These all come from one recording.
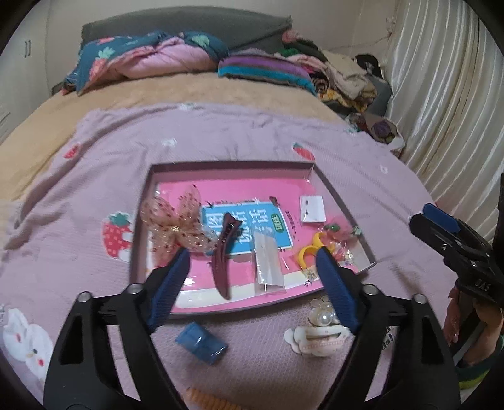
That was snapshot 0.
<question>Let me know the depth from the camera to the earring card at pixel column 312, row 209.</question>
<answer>Around 30.2 centimeters</answer>
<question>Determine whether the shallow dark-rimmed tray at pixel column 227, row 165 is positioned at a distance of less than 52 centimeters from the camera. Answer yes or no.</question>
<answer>Yes</answer>
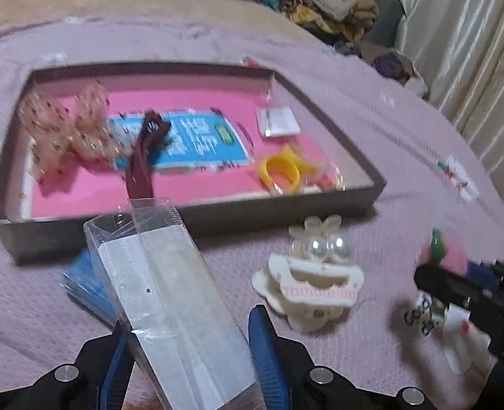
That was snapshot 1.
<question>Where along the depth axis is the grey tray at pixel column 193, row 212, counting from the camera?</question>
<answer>Around 18.5 centimeters</answer>
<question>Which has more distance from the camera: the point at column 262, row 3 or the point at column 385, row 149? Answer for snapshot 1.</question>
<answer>The point at column 262, row 3</answer>
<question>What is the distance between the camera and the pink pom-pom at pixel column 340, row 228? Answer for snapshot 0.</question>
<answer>Around 26.0 centimeters</answer>
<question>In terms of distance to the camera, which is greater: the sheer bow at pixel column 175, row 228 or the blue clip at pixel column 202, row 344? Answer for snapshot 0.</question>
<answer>The sheer bow</answer>
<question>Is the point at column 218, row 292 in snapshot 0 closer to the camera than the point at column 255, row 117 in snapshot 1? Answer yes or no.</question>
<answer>Yes</answer>
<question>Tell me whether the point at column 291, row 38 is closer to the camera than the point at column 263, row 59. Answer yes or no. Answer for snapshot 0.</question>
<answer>No</answer>
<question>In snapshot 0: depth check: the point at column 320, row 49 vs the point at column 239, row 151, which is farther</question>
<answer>The point at column 320, row 49</answer>
